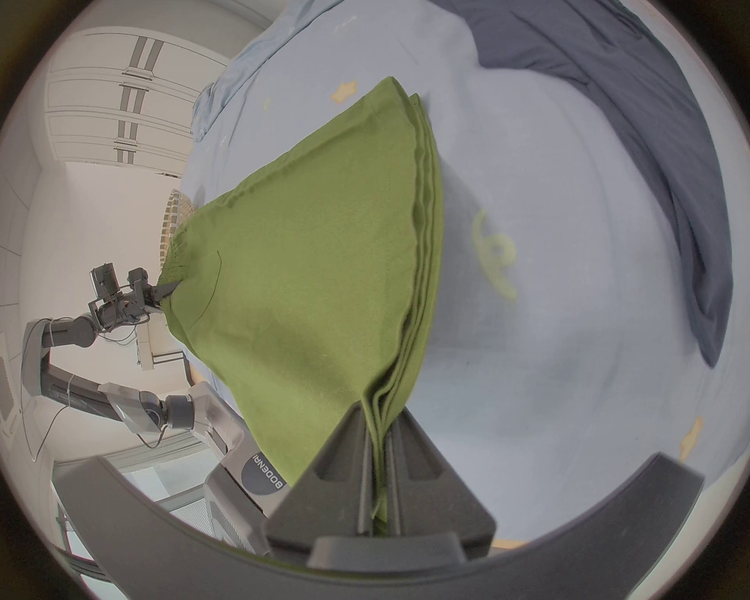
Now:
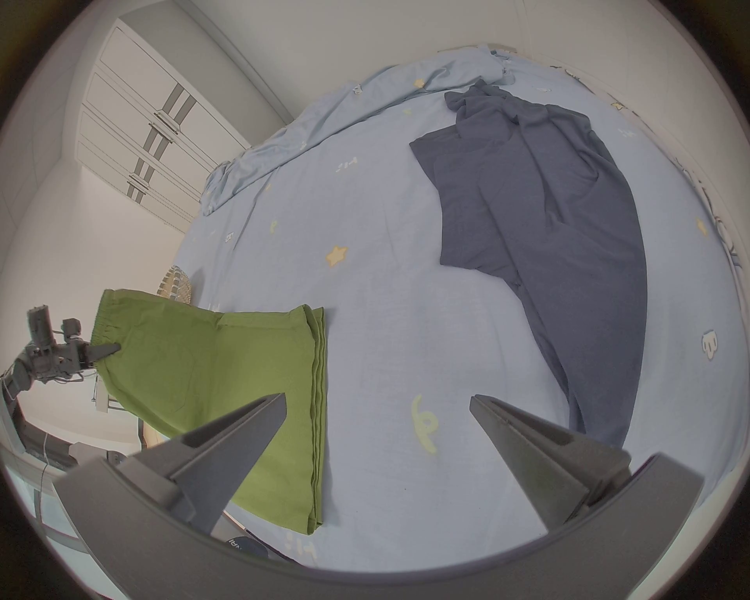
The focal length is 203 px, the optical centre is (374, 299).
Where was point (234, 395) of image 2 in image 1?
[239, 284]
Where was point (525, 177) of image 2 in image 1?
out of view
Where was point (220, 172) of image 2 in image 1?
[205, 95]
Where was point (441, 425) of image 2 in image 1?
[521, 252]
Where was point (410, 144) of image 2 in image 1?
out of view
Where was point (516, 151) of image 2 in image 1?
out of view
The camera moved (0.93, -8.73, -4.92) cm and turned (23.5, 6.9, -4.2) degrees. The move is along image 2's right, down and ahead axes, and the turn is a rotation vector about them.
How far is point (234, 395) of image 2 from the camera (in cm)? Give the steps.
Same point in image 1: (239, 284)
Lens distortion: too large to triangulate
Depth ≈ 24.8 cm
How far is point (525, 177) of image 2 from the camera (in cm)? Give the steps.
Same point in image 1: out of view, so can't triangulate
Depth ≈ 19.3 cm
